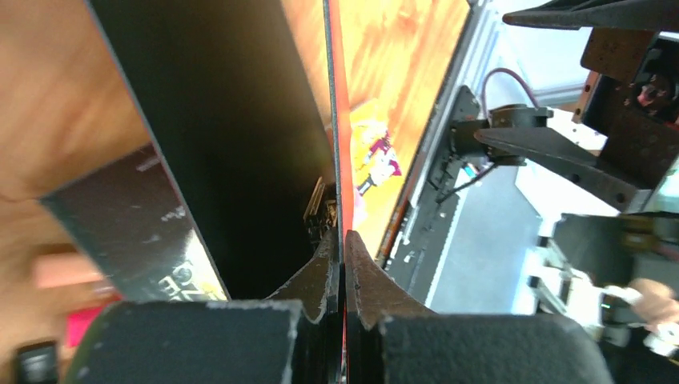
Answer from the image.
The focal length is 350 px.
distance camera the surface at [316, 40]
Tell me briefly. The z-distance from the camera to the surface at [316, 40] is 409 mm.
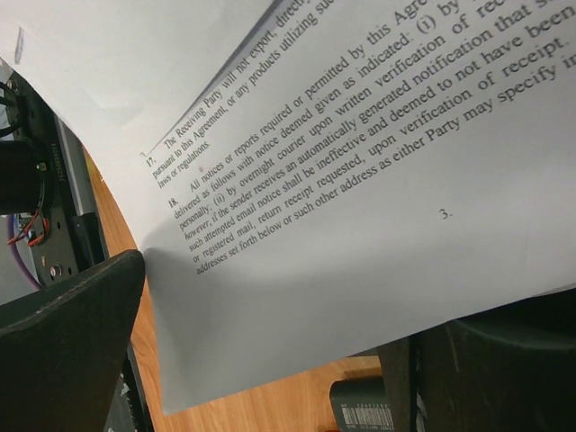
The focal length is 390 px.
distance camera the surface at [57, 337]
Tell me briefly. The z-distance from the camera to the surface at [57, 337] is 88 mm.
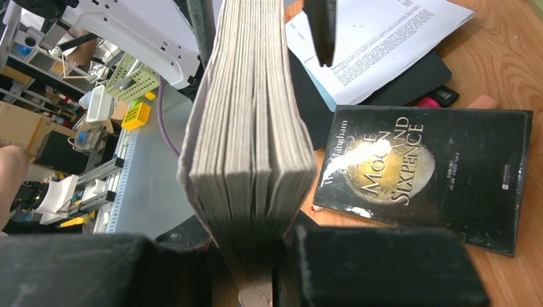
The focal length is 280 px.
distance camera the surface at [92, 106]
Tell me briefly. The z-distance from the camera to the surface at [92, 106] is 2706 mm.
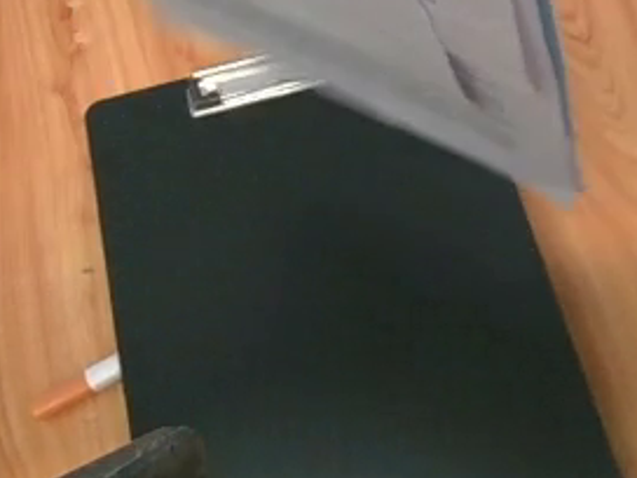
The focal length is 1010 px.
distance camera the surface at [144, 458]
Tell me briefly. The z-distance from the camera to the surface at [144, 458] is 137 mm.
